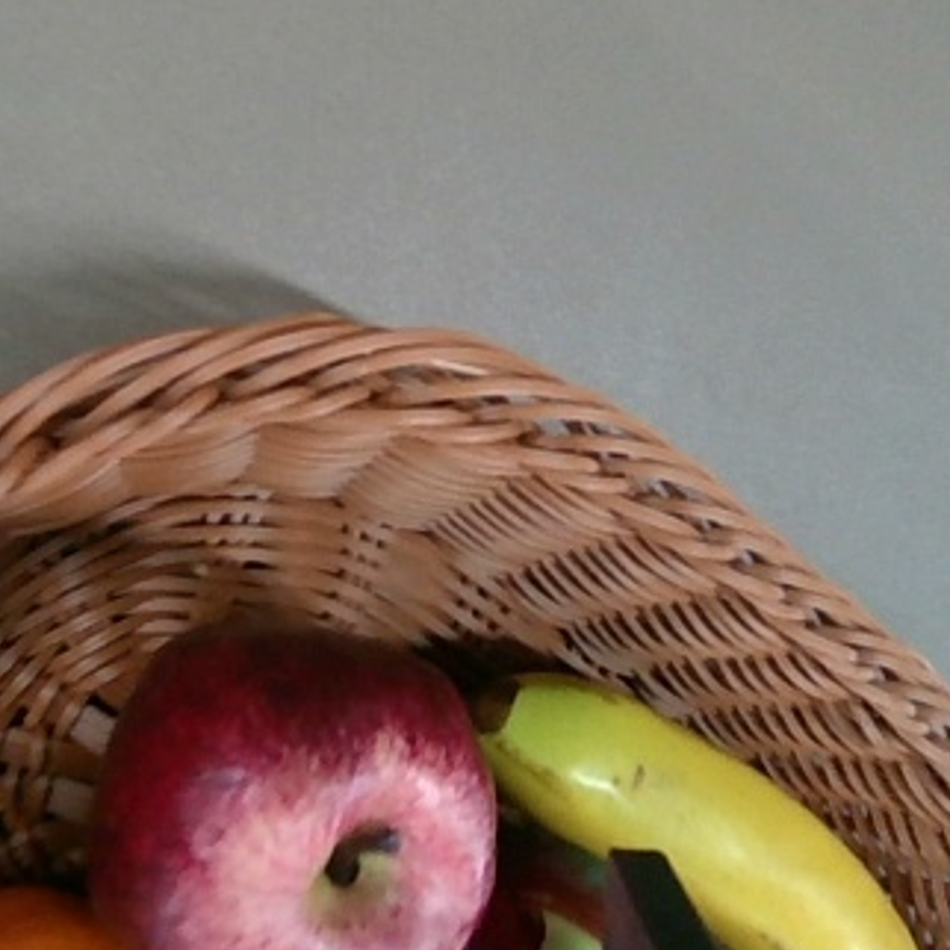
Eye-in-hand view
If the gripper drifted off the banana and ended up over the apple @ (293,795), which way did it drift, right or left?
Left
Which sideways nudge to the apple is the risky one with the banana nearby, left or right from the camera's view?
Right
